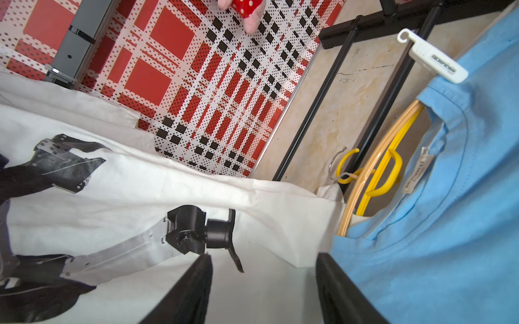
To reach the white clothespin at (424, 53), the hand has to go right.
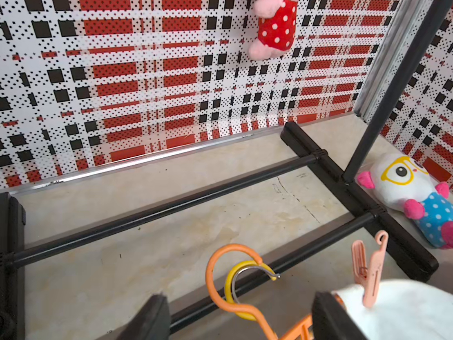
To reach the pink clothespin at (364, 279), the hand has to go right.
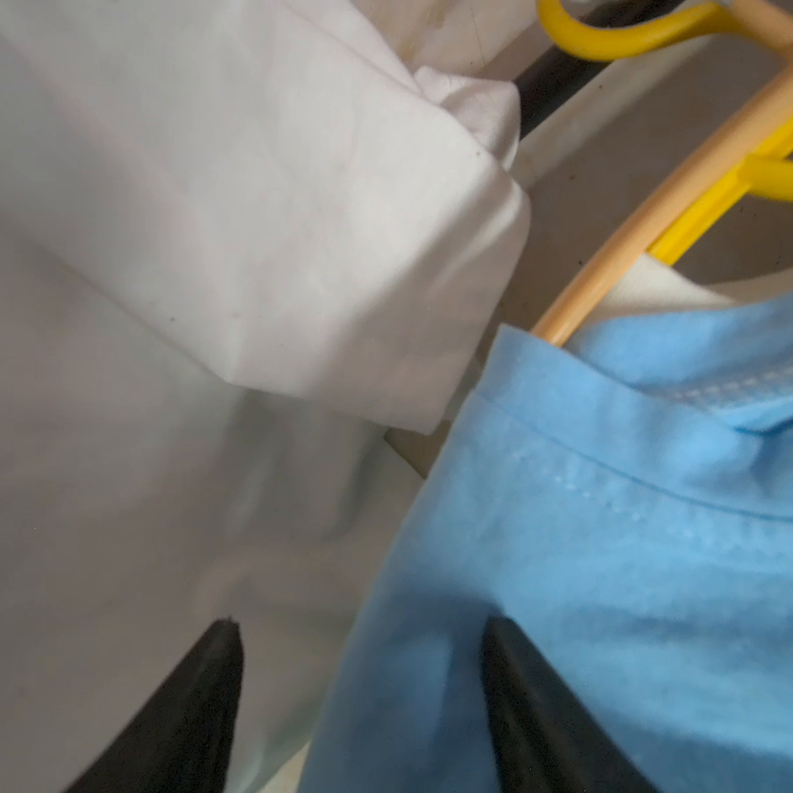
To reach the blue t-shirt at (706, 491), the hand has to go right.
